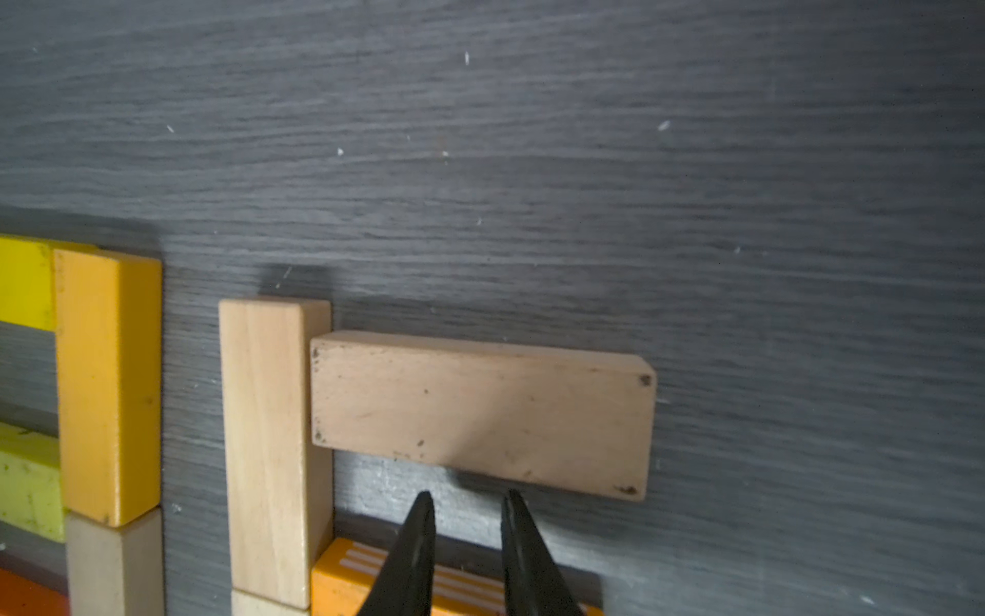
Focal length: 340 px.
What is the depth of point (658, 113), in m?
0.084
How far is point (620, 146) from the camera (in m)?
0.087
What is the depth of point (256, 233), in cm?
11.5
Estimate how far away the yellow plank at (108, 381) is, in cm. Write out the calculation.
Actual size ≈ 9.1 cm
Edges: (108, 252), (108, 525)
Apparent size = 525 − 252 = 273 px
Depth = focal length × actual size / apparent size = 340 × 9.1 / 273 = 11.3 cm
